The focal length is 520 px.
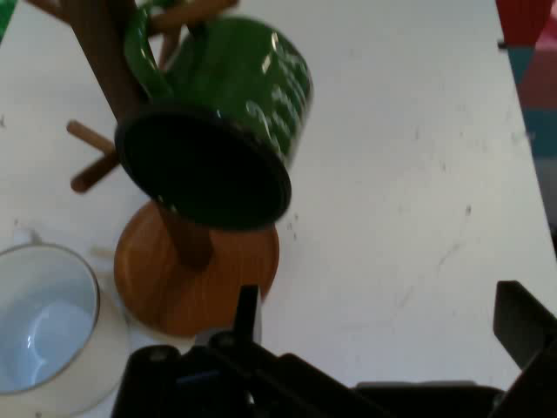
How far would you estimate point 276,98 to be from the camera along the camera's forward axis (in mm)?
256

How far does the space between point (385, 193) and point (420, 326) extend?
134 millimetres

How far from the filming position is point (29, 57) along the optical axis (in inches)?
24.85

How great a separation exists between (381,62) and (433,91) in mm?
69

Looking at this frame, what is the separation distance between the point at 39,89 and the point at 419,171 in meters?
0.431

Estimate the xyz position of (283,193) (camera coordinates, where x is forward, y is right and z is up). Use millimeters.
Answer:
(263, 2, 7)

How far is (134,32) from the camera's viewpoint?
23.6 centimetres

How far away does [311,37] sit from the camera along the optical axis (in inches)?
24.62

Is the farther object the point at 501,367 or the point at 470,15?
the point at 470,15

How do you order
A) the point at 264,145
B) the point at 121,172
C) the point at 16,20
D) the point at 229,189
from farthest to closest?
the point at 16,20 > the point at 121,172 > the point at 229,189 > the point at 264,145

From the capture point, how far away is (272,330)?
1.493 ft

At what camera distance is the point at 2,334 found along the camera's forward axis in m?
0.418

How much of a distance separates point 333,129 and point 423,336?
0.231 meters

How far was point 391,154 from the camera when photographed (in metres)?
0.537

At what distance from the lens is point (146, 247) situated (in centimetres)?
48.7

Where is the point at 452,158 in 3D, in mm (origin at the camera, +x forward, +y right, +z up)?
(529, 173, 49)

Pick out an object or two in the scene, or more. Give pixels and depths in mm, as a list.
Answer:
- white mug (52, 327): 448 mm
- green mug (231, 121): 238 mm

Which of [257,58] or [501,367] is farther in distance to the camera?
[501,367]
